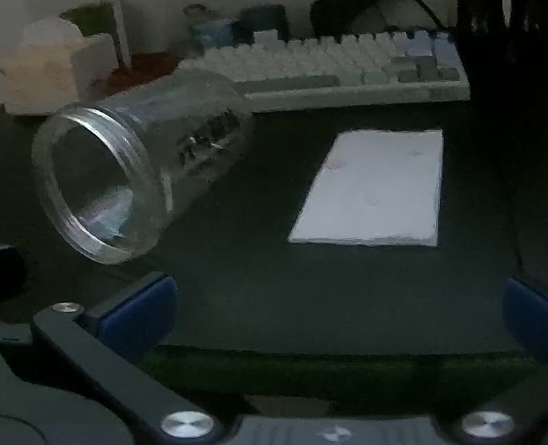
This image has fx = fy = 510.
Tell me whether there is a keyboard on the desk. Yes, there is.
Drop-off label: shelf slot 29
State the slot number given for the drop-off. The drop-off is shelf slot 29.
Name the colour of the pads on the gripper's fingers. The gripper's pads are dark blue.
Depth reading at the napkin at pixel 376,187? about 33.2 cm
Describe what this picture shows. A gripper with two padded fingers faces a dark desk holding a clear jar on its side, a flat white rectangular item, a keyboard and a tissue box.
